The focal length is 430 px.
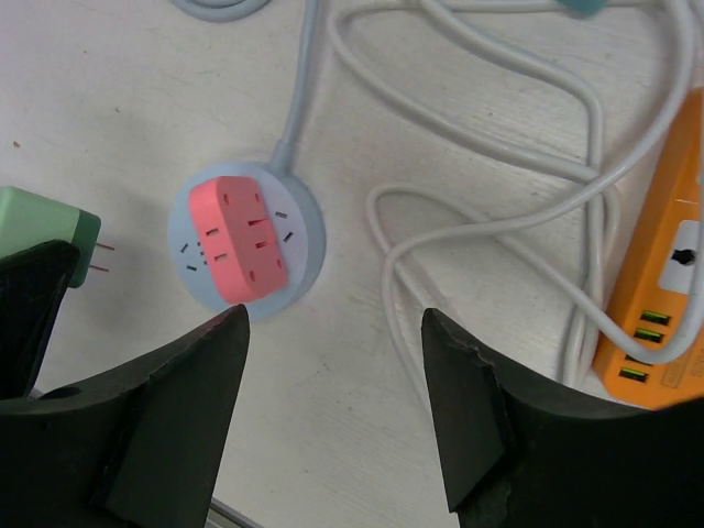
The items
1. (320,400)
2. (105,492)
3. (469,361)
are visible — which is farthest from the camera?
(320,400)

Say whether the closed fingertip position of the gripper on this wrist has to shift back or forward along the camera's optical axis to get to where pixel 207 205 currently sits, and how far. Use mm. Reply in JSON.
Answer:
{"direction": "forward", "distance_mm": 55}

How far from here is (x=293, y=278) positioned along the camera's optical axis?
26.1cm

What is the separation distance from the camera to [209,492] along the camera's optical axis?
0.371 feet

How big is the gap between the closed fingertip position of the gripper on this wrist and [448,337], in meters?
0.047

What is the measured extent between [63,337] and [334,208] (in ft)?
0.900

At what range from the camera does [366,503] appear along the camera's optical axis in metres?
0.311

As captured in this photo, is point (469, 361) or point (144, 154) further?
point (144, 154)

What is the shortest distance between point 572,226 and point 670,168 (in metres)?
0.052

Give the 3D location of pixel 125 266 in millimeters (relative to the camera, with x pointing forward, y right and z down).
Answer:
(335, -177, -3)

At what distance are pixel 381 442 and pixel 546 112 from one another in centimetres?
23.2

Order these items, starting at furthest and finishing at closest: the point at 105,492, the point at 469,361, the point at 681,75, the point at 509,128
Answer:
the point at 509,128, the point at 681,75, the point at 469,361, the point at 105,492

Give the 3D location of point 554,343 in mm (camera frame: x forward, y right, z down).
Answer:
(252, 119, 43)

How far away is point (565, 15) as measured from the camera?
0.723ft

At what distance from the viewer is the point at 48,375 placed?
38.3 centimetres

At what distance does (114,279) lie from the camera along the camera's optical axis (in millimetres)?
340

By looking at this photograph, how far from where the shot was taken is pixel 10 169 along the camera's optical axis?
35.1 centimetres

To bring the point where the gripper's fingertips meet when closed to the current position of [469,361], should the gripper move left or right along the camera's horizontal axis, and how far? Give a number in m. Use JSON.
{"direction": "right", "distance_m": 0.032}

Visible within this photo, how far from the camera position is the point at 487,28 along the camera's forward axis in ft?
0.762

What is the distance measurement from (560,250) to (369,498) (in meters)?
0.217

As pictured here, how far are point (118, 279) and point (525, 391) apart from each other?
0.340 metres

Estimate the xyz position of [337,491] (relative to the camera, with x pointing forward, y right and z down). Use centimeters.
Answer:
(31.7, -1.1, 16.3)

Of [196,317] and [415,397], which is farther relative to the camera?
[196,317]

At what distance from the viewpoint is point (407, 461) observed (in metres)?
0.295

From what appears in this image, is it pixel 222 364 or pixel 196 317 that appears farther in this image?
pixel 196 317

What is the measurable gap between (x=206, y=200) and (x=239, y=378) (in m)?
0.098

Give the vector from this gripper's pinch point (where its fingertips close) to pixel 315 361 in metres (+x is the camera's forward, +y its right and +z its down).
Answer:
(0.152, -0.020, 0.047)
